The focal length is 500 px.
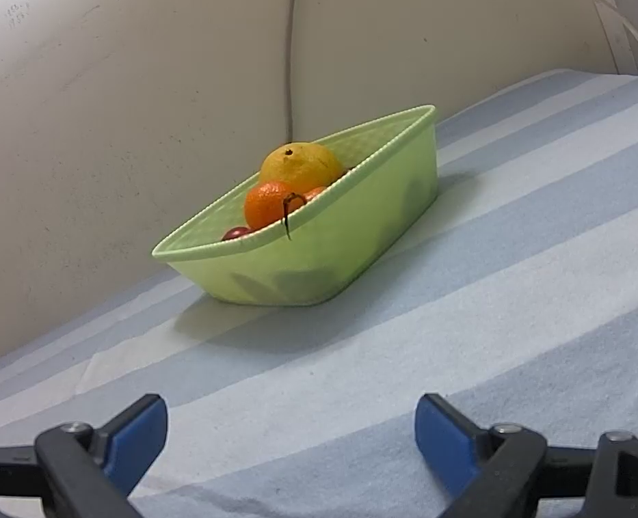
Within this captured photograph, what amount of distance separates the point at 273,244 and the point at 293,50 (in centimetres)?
31.2

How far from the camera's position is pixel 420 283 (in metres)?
0.239

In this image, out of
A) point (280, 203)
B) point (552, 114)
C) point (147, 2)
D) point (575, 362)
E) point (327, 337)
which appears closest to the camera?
point (575, 362)

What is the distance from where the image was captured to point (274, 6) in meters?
0.461

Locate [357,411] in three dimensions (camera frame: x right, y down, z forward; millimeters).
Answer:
(15, 57, 184)

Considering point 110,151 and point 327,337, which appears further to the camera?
point 110,151

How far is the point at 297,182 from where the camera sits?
0.364 metres

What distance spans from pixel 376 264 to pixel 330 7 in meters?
0.312

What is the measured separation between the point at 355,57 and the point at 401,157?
25.0 cm

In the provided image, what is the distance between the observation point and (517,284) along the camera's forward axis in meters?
0.200

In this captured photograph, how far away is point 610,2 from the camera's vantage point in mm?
426

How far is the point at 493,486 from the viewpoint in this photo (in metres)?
0.070

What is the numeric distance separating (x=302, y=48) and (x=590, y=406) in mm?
441

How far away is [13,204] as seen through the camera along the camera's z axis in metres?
0.529

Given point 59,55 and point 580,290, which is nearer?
point 580,290

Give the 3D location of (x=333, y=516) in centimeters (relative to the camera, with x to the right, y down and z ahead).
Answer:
(0.5, 8.0, 14.6)

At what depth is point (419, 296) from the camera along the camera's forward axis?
0.232 m
